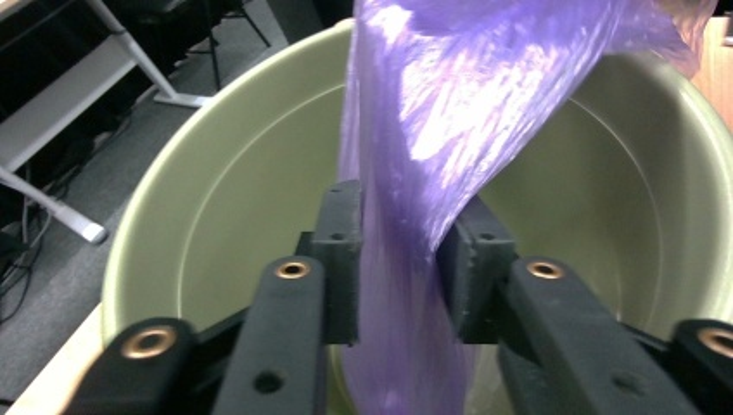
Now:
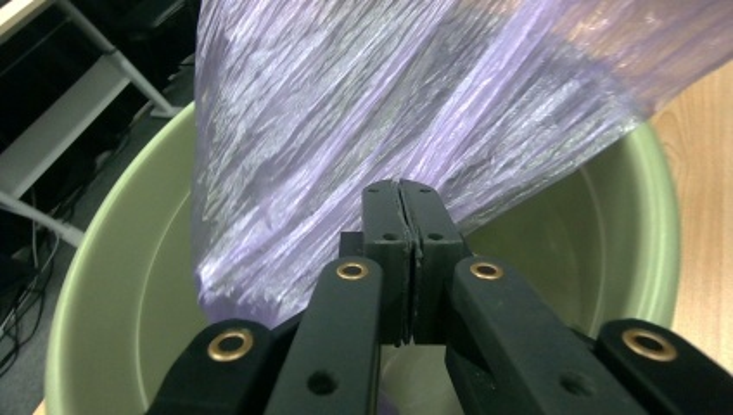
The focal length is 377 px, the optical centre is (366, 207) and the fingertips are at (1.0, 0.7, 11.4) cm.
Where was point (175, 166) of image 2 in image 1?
[220, 136]
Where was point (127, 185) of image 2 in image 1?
[172, 155]
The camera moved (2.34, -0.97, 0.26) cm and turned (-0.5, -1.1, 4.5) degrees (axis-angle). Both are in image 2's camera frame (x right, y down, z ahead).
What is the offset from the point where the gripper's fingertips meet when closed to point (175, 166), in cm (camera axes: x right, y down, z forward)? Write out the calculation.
Same point in image 1: (220, 136)
Lens distortion: small
Corrected for the turn = (220, 136) rotated by (0.5, 1.1, -4.5) degrees = (223, 144)
Parallax in x = 223 - 175 = 48 px
Pixels from centre = 223 - 366 = -143 px
Depth = (focal length · move right - pixels from centre · move ahead) / parallax = (377 · 2.34 - (-143) · 0.26) / 48 = (882.18 - (-37.18)) / 48 = 919.36 / 48 = 19.2 cm
Right of the camera = (x - centre x) · depth / focal length = (175 - 366) · 19.2 / 377 = -9.7 cm
Down from the camera = (y - centre y) · depth / focal length = (166 - 207) · 19.2 / 377 = -2.1 cm
Offset = (right, down, depth) - fingertips = (-9.7, -2.1, 19.2) - (1.0, 0.7, 11.4) = (-10.7, -2.8, 7.8) cm
Between the fingers? no
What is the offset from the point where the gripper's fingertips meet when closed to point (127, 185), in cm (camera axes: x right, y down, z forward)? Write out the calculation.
Same point in image 1: (172, 155)
Lens distortion: small
Corrected for the turn = (172, 155) rotated by (0.5, 1.1, -4.5) degrees = (177, 167)
Parallax in x = 177 - 127 = 50 px
Pixels from centre = 177 - 366 = -189 px
Depth = (focal length · move right - pixels from centre · move ahead) / parallax = (377 · 2.34 - (-189) · 0.26) / 50 = (882.18 - (-49.14)) / 50 = 931.32 / 50 = 18.6 cm
Right of the camera ≈ -12.0 cm
Down from the camera ≈ -1.1 cm
Offset = (right, down, depth) - fingertips = (-12.0, -1.1, 18.6) - (1.0, 0.7, 11.4) = (-13.0, -1.8, 7.2) cm
Between the fingers? no
